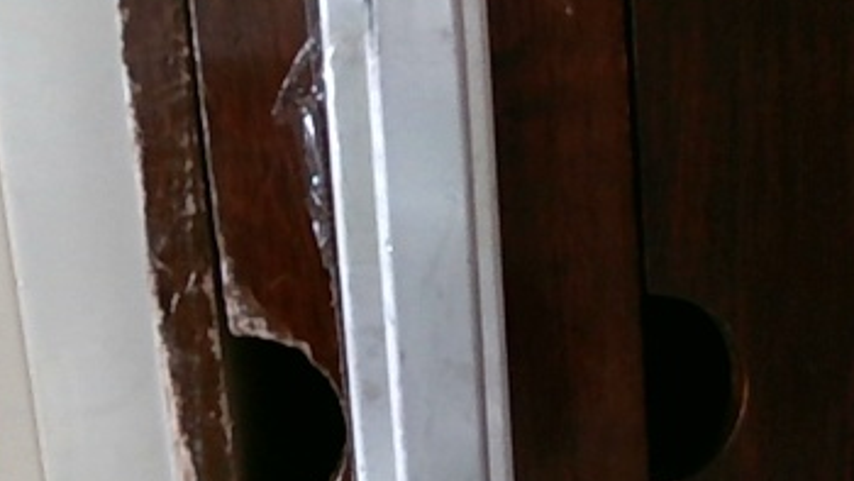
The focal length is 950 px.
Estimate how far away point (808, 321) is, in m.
0.195
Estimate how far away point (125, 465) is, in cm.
19.9
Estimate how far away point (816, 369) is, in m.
0.196
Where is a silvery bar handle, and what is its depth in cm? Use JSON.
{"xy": [416, 321], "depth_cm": 16.6}
